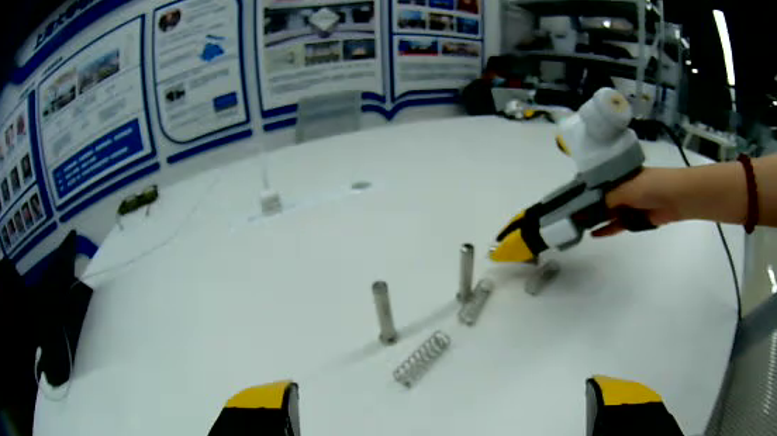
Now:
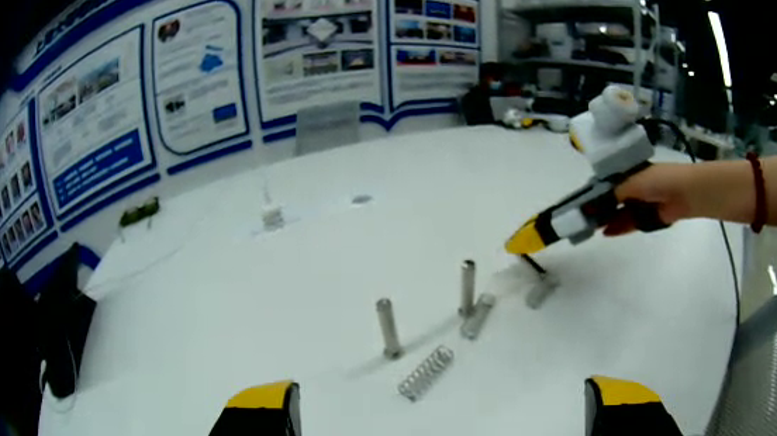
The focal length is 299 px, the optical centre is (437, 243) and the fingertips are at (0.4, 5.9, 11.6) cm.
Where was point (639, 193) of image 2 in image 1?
[630, 200]
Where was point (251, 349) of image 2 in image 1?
[246, 338]
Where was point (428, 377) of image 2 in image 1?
[424, 363]
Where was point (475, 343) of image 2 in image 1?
[472, 329]
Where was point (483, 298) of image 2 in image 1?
[481, 284]
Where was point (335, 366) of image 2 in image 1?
[331, 354]
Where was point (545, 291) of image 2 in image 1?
[544, 279]
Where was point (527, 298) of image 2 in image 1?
[526, 285]
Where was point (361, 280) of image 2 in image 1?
[357, 265]
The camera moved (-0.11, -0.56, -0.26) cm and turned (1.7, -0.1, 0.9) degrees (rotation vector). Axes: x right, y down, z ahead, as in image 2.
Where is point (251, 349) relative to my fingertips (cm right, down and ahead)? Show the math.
Same point in image 1: (246, 338)
Lens distortion: too large to triangulate
Depth by eye ~ 23.7 cm
Right of the camera ~ -18.2 cm
Down from the camera ~ 10.4 cm
From the fingertips = (right, down, depth) - fingertips = (-18.2, 10.4, 23.7) - (0.4, 5.9, 11.6) = (-18.6, 4.5, 12.1) cm
If I closed now, would that point be between the fingertips? no
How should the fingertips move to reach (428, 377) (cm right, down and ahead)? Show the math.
Same point in image 1: (424, 363)
Lens distortion: small
Corrected for the turn = (424, 363) rotated by (-1.7, 0.1, -0.9) degrees = (426, 374)
Parallax in y = 374 - 377 = -3 px, too small to triangulate
Depth by eye ~ 22.0 cm
Right of the camera ~ -0.7 cm
Down from the camera ~ 10.6 cm
From the fingertips = (right, down, depth) - fingertips = (-0.7, 10.6, 22.0) - (0.4, 5.9, 11.6) = (-1.1, 4.7, 10.4) cm
If I closed now, would that point be between the fingertips? no
